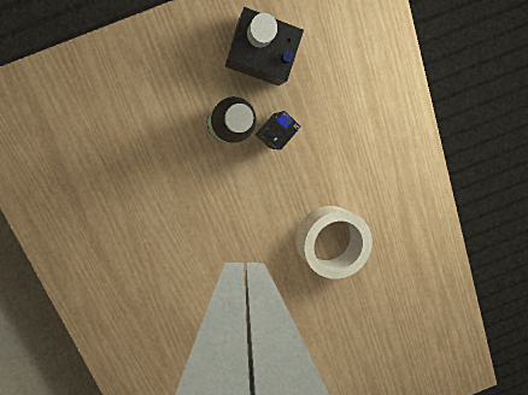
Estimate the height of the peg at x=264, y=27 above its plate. 2.8 cm
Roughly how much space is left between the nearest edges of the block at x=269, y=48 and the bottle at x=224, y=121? 4.7 cm
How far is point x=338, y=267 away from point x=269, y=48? 33.0 cm
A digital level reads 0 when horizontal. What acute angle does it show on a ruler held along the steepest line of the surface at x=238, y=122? 0°
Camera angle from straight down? 14°
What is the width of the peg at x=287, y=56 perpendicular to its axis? 1.3 cm
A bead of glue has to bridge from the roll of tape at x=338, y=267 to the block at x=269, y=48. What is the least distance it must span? 19.5 cm
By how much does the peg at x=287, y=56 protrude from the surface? 1.5 cm
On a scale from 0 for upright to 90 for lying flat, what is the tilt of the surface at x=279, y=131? 89°
